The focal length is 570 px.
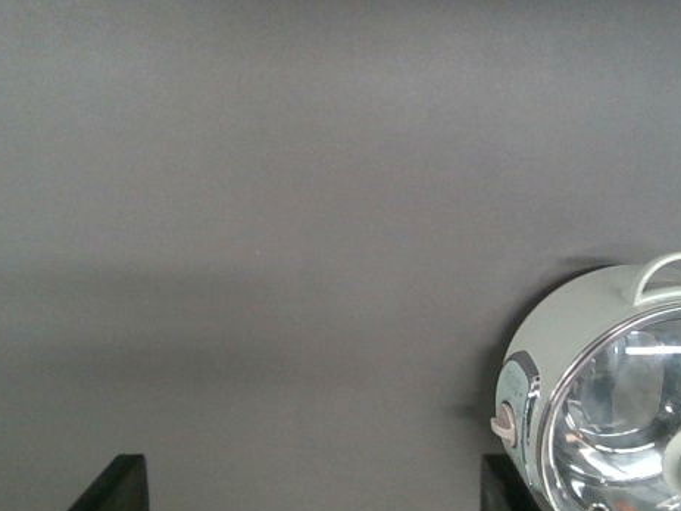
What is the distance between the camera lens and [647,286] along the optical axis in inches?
18.73

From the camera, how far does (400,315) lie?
0.57 metres

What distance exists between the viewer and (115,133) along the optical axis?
21.12 inches

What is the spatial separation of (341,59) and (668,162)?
323 millimetres

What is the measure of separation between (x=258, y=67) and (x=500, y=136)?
0.23m

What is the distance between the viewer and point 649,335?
528mm

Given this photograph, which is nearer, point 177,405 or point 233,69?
point 233,69

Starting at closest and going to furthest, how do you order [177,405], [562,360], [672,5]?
[562,360] → [672,5] → [177,405]

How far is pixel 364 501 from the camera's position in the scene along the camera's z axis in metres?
0.62

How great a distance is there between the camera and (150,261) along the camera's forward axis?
0.56 m

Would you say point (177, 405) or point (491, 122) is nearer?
point (491, 122)

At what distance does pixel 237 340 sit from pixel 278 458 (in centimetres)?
14.1

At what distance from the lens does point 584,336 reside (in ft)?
1.50

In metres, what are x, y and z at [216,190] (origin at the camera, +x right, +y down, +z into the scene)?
(-0.119, -0.062, 0.548)

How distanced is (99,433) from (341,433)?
26.2 centimetres

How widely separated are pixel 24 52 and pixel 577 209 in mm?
538

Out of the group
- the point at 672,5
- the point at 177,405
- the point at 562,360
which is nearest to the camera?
the point at 562,360

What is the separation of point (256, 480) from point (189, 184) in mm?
326

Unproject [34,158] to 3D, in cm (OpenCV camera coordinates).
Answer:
(-29.2, -9.2, 54.2)

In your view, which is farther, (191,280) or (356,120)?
(191,280)

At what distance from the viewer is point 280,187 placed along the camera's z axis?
1.795 feet

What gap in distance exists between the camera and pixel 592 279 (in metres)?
0.53

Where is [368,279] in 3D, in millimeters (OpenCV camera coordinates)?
(27, 24, 566)
